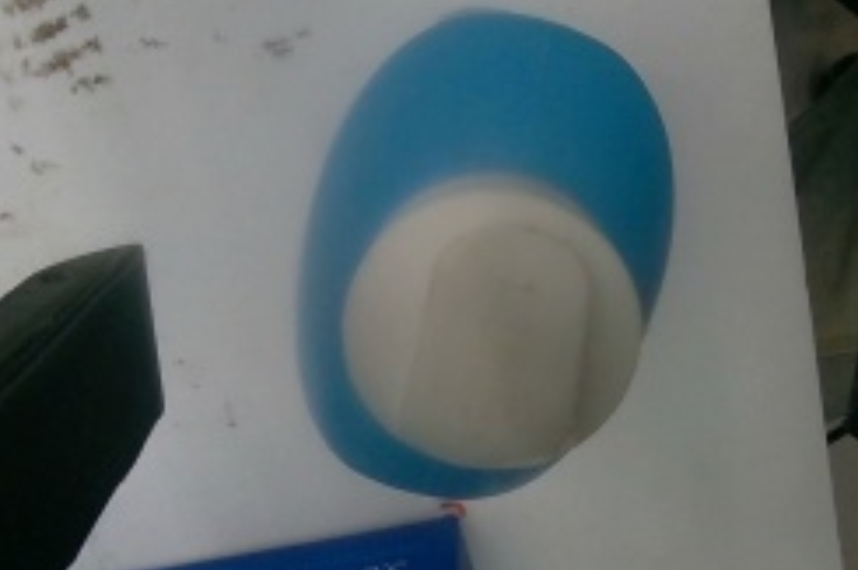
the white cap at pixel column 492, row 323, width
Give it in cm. 3.0 centimetres.
